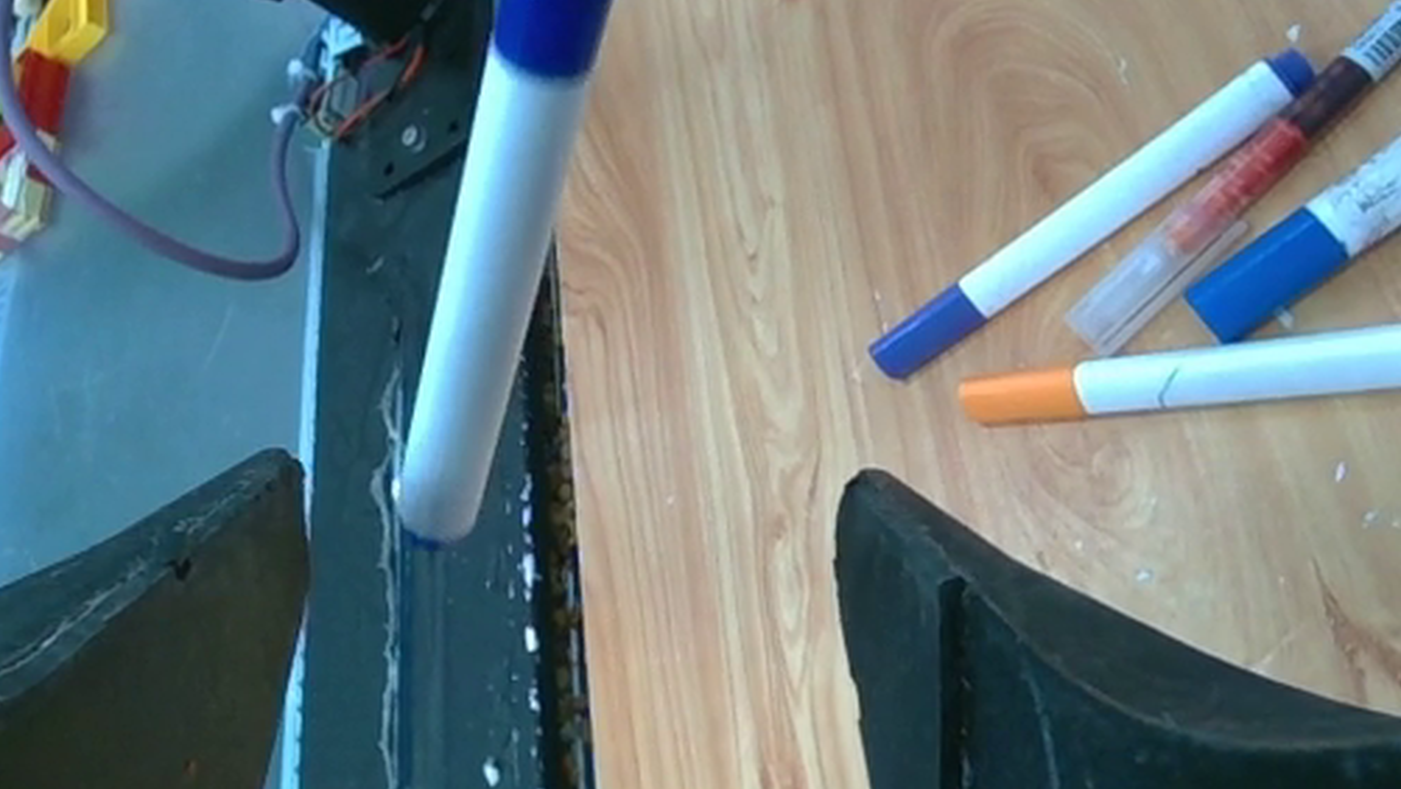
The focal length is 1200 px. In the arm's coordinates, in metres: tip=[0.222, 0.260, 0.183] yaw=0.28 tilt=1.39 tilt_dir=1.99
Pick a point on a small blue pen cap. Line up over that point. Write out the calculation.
Small blue pen cap: pixel (1293, 258)
Going straight down, the gripper lands at: (569, 488)
Offset right in the image ≈ 0.068 m
Offset up in the image ≈ 0.078 m
Image right, in the arm's axes = (cos(yaw), sin(yaw)) = (cos(0.28), sin(0.28)) = (0.961, 0.276)
Image up, in the arm's axes = (-sin(yaw), cos(yaw)) = (-0.276, 0.961)
Move = offset right × image right + offset up × image up = 0.068 × (0.961, 0.276) + 0.078 × (-0.276, 0.961) = (0.044, 0.094) m
New position = tip + move = (0.222, 0.260) + (0.044, 0.094) = (0.266, 0.354) m
Length of the move = √(0.044² + 0.094²) = 0.104 m
Lined up before moving (within 0.02 m)? 0.104 ≥ 0.02, so no
